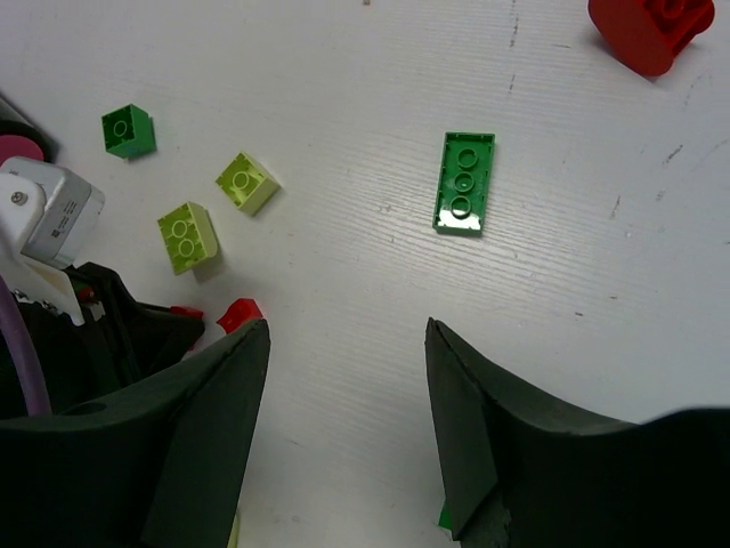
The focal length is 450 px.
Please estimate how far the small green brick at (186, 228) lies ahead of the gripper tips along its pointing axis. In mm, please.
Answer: 159mm forward.
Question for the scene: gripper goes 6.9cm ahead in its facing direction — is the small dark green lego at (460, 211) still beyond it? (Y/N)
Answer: Y
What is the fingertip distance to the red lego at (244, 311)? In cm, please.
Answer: Estimated at 19.3cm.
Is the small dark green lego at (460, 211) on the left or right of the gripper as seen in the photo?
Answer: From what I can see, right.
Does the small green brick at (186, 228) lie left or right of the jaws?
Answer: Left.
